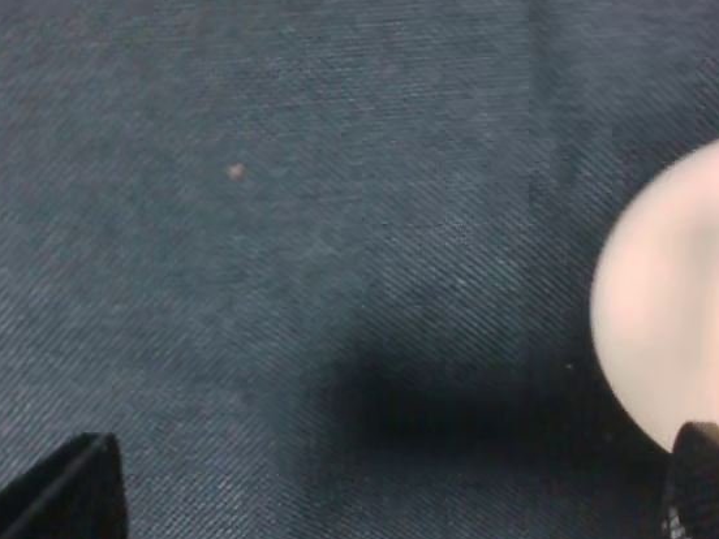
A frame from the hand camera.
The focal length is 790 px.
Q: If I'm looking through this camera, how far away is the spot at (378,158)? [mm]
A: Approx. 210 millimeters.
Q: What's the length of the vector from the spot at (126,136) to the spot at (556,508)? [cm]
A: Approx. 16.2 centimeters.
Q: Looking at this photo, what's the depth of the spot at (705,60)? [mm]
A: Approx. 205 millimeters.
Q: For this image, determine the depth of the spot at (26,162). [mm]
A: Approx. 208 millimeters.
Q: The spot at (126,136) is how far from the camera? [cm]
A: Approx. 20.7 centimeters.
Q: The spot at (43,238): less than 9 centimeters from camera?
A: No.
